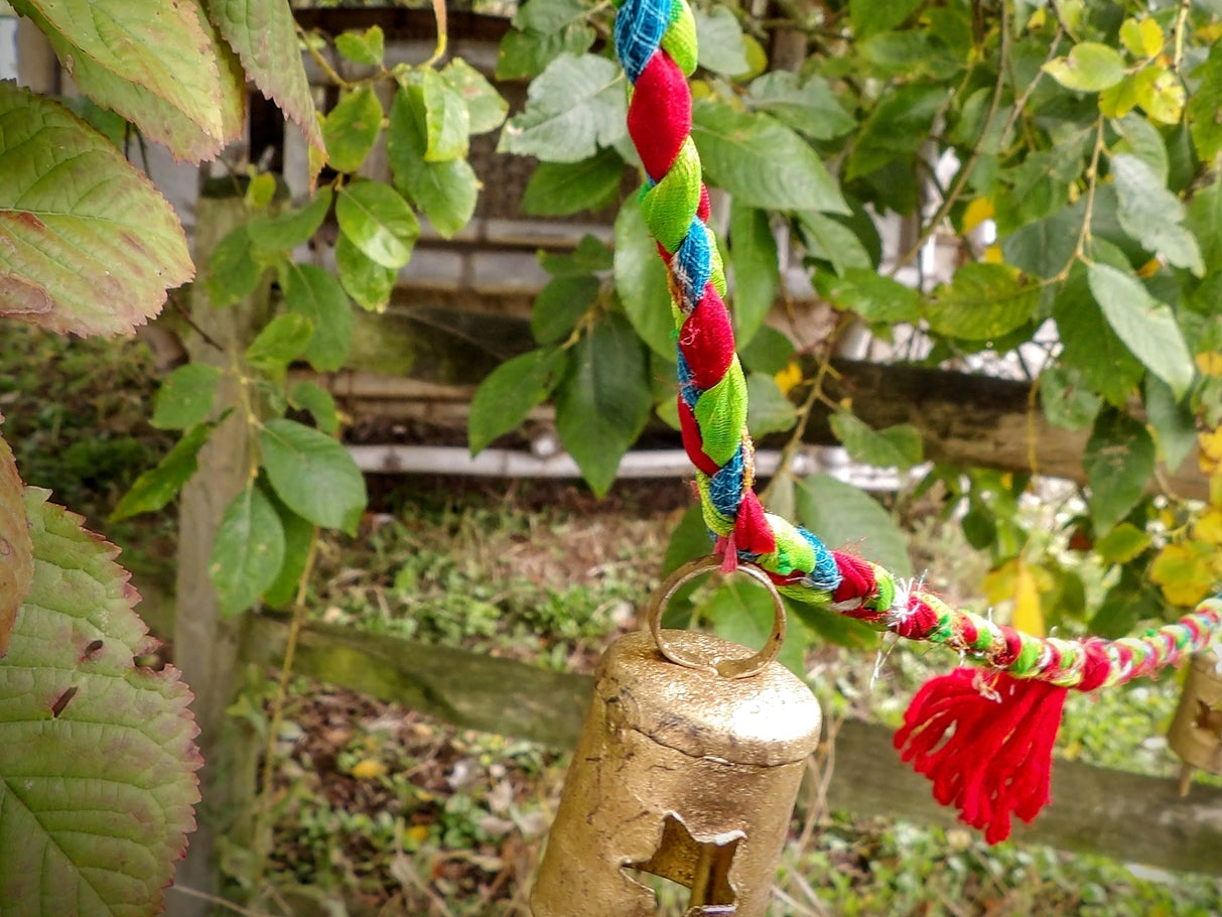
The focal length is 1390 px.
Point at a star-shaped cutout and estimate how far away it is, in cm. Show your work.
Pixel: (688, 873)
Opposite edges: (624, 869), (728, 875)
Size in pixels = √((728 − 624)² + (875 − 869)²) = 104 px
Actual size ≈ 2.7 cm
Distance from the camera = focal length × actual size / size in pixels = 1390 × 2.7 / 104 = 36.1 cm
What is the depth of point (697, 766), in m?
0.336
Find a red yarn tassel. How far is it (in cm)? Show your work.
Pixel: (984, 747)
Opposite edges: (925, 684), (1043, 806)
Size in pixels = √((1043 − 925)² + (806 − 684)²) = 170 px
Actual size ≈ 5.2 cm
Distance from the camera = focal length × actual size / size in pixels = 1390 × 5.2 / 170 = 42.5 cm
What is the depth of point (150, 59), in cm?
27.4
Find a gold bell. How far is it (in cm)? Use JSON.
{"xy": [678, 802], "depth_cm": 34.0}
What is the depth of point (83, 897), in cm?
27.2
